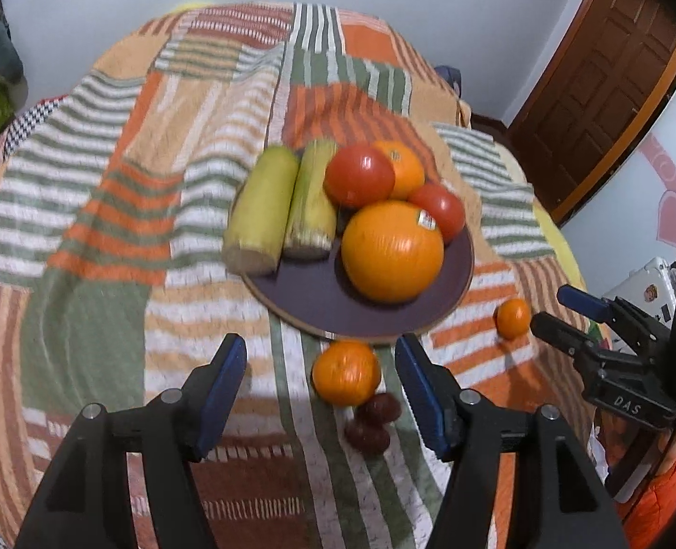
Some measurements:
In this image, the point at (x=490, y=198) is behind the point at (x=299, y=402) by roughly 132 millimeters.
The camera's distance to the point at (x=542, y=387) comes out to 194 millimeters.
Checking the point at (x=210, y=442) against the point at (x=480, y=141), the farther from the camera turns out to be the point at (x=480, y=141).
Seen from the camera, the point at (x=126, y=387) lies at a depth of 128 millimeters.
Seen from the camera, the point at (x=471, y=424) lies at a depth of 65 millimeters.
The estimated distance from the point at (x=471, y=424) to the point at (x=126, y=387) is 173 millimeters.
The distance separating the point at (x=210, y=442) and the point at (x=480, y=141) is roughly 464 millimeters.
